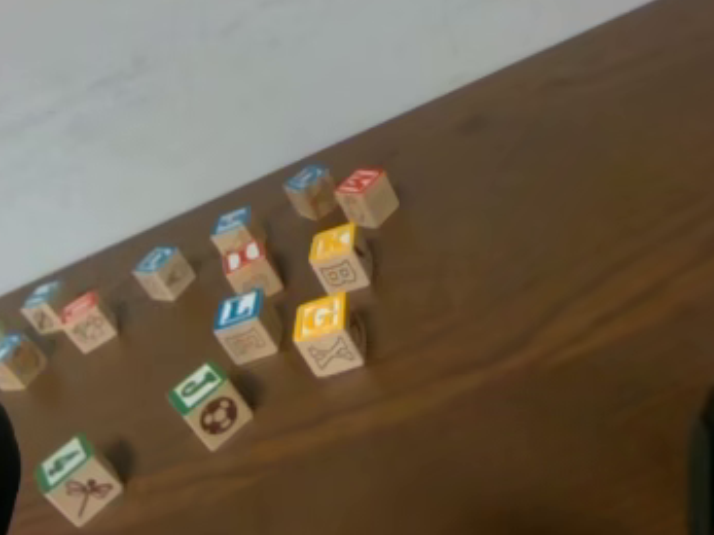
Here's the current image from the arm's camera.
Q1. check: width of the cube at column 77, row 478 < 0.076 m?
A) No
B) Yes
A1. B)

